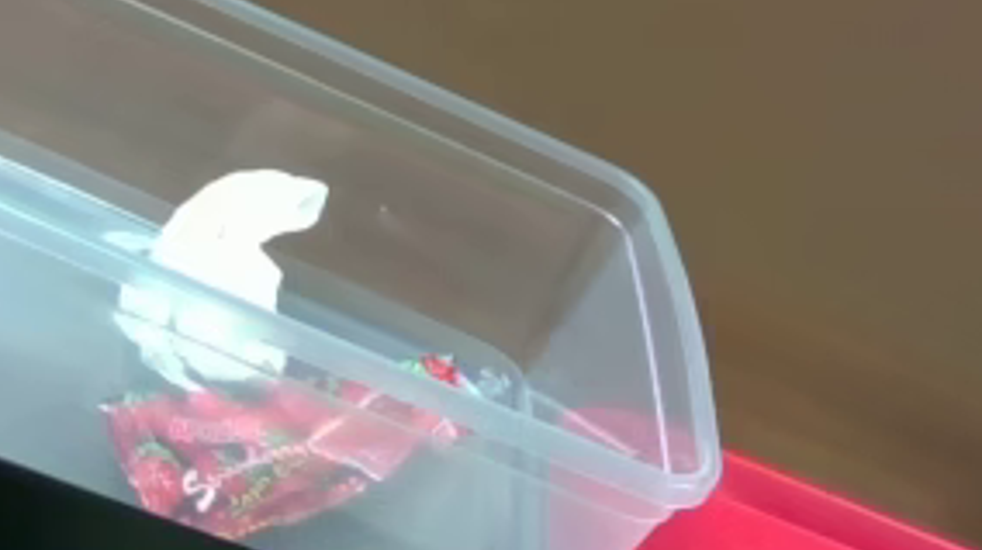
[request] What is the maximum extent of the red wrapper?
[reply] Roughly 74mm at its longest.
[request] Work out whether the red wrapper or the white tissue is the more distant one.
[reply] It's the white tissue.
